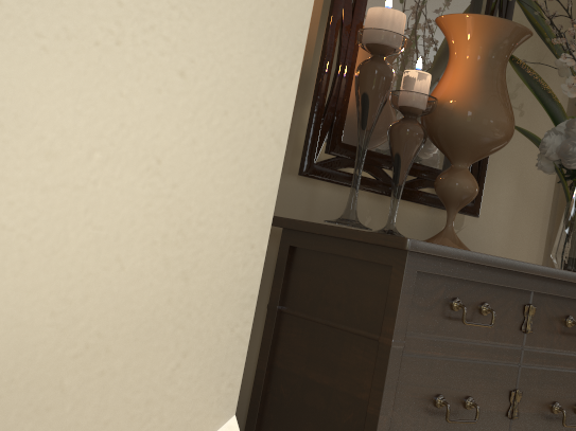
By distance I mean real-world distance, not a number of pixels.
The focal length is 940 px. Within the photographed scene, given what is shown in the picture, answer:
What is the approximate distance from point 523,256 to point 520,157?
0.92 ft

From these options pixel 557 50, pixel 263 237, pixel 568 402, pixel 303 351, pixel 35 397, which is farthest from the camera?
pixel 557 50

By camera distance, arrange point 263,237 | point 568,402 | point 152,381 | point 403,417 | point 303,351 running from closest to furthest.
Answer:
point 152,381
point 263,237
point 403,417
point 303,351
point 568,402

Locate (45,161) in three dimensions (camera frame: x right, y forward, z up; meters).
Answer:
(-0.11, 0.43, 0.02)

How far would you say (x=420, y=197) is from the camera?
7.57 feet

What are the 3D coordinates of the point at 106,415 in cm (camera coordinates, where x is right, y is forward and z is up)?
(-9, 46, -10)

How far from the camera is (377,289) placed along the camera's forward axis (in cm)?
178

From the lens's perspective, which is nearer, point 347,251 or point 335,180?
point 347,251

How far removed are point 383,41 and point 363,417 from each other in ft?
2.46

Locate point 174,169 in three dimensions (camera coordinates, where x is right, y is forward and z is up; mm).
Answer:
(-57, 471, 23)

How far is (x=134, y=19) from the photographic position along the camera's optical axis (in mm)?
449

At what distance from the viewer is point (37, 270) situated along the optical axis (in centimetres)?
43

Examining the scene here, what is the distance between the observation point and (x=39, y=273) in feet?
1.43

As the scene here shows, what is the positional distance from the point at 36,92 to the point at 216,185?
0.35 feet

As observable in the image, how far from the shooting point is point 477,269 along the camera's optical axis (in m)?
1.84

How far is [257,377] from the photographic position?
6.60ft

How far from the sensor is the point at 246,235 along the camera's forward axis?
19.7 inches

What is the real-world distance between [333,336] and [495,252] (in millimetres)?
849

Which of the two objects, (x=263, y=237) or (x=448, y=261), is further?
(x=448, y=261)

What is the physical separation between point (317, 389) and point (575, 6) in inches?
57.2

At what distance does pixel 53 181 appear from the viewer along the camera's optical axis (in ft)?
1.42

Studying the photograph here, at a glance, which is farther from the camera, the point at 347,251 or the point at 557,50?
the point at 557,50

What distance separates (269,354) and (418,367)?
355 millimetres
